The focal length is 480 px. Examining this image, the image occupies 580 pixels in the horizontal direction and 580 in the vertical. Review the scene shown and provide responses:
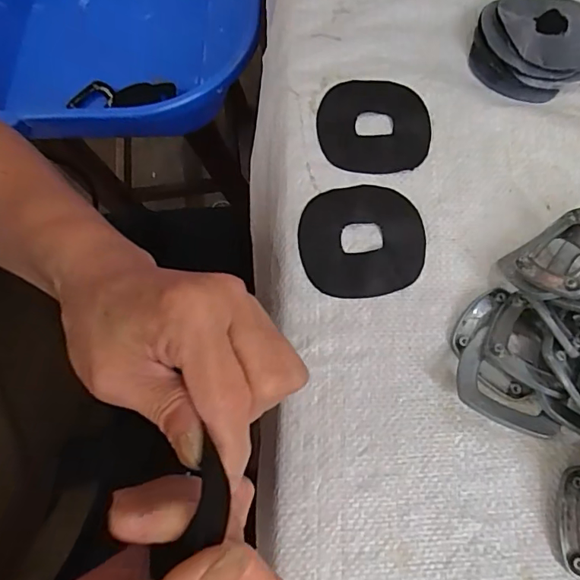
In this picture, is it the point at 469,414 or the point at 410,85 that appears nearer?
the point at 469,414

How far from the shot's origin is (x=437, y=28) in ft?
1.17

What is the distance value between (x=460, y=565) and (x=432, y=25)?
1.228ft

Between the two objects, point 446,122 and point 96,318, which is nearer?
point 96,318

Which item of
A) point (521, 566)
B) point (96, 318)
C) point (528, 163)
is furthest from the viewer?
point (528, 163)

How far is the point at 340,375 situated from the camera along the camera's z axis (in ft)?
0.96

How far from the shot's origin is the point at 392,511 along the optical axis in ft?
0.89

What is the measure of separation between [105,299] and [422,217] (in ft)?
0.65

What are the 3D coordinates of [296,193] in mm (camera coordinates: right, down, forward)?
(7, -68, 326)

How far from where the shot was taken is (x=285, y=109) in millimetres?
350

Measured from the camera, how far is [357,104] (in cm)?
33.7

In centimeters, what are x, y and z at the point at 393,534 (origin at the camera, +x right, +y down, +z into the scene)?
(5.8, 12.8, 27.0)

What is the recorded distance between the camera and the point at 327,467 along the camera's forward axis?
0.918 feet

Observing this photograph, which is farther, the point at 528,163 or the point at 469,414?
the point at 528,163

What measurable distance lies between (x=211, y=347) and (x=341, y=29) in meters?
0.29

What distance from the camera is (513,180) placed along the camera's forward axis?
0.32 meters

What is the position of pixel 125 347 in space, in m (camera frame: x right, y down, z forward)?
(-0.062, 0.021, 0.207)

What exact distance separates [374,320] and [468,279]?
69mm

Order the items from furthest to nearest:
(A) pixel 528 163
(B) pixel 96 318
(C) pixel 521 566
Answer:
1. (A) pixel 528 163
2. (C) pixel 521 566
3. (B) pixel 96 318

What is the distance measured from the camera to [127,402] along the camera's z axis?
0.21 m

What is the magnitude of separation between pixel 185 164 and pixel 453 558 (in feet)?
3.52

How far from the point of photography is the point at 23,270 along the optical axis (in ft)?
0.87

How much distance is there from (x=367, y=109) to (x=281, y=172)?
79 mm
